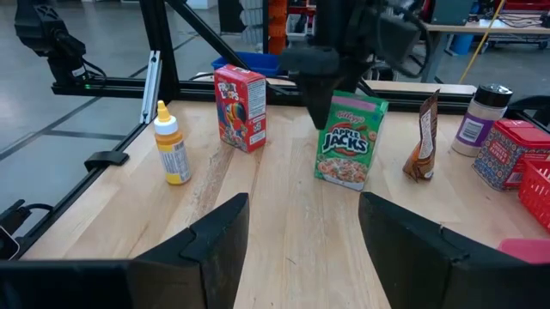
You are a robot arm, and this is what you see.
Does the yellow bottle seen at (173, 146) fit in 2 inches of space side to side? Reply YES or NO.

YES

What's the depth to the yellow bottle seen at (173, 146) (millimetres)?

357

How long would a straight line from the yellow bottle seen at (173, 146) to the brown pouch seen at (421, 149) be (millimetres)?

327

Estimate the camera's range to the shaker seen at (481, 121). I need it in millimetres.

423

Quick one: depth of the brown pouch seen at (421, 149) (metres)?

0.371

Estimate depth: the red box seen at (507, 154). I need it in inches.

14.6

